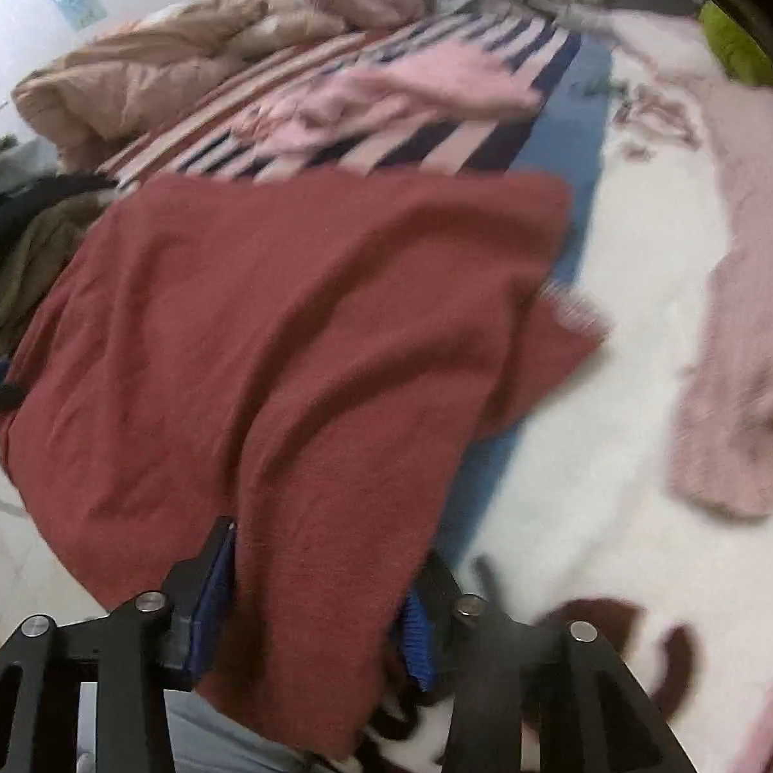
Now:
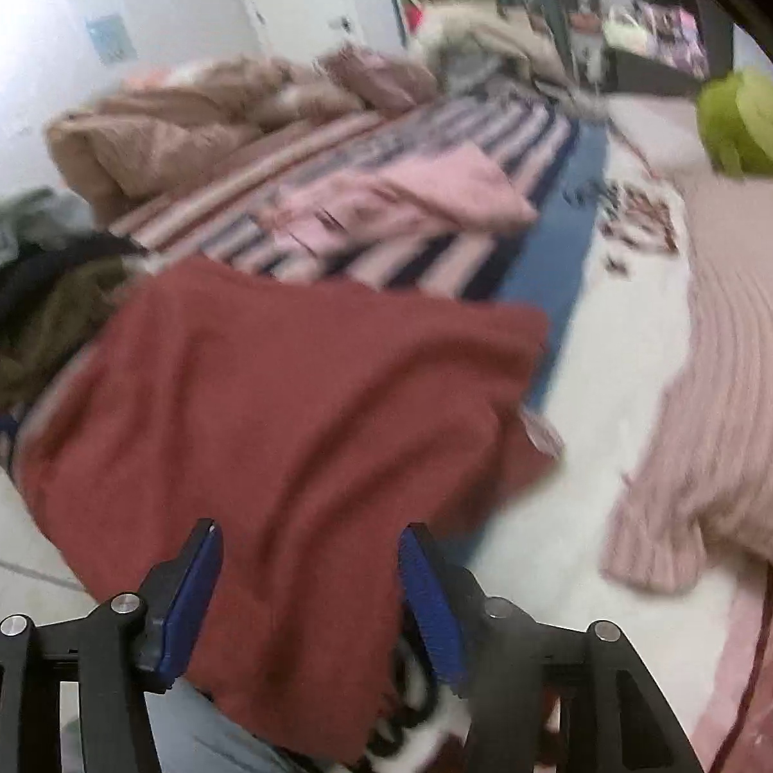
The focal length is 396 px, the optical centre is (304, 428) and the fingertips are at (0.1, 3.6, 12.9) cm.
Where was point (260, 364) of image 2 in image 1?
[229, 260]
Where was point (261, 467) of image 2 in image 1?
[226, 369]
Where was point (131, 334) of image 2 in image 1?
[94, 256]
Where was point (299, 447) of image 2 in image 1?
[270, 338]
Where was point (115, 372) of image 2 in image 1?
[75, 296]
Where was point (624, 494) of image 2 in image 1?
[686, 389]
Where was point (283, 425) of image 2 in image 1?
[252, 316]
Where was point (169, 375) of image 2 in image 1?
[129, 286]
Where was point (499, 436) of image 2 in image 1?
[523, 324]
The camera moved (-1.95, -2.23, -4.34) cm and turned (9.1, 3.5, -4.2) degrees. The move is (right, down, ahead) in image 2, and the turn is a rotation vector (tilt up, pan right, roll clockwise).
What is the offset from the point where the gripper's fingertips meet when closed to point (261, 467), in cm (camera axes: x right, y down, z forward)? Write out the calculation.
Match in image 1: (226, 369)
Lens distortion: small
Corrected for the turn = (226, 369) rotated by (-9.1, -3.5, 4.2) degrees = (204, 425)
Disparity in x = 204 - 261 = -57 px
Pixels from centre = 204 - 304 = -100 px
Depth = (focal length * move right - pixels from centre * move ahead) / disparity = (396 * (-1.95) - (-100) * (-4.34)) / (-57) = (-772.2 - 434) / (-57) = -1206.2 / (-57) = 21.2 cm
Right of the camera = (x - centre x) * depth / focal length = (261 - 304) * 21.2 / 396 = -2.3 cm
Down from the camera = (y - centre y) * depth / focal length = (467 - 428) * 21.2 / 396 = 2.1 cm
Offset = (right, down, depth) - fingertips = (-2.3, 2.1, 21.2) - (0.1, 3.6, 12.9) = (-2.4, -1.5, 8.3) cm
Is that point where the fingertips would close? no
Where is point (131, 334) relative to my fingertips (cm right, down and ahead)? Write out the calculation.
Match in image 1: (94, 256)
Lens distortion: too large to triangulate
Depth by eye: about 29.8 cm
Right of the camera: about -14.3 cm
Down from the camera: about -7.8 cm
Offset = (right, down, depth) - fingertips = (-14.3, -7.8, 29.8) - (0.1, 3.6, 12.9) = (-14.4, -11.4, 16.9) cm
Is that point where the fingertips would close? no
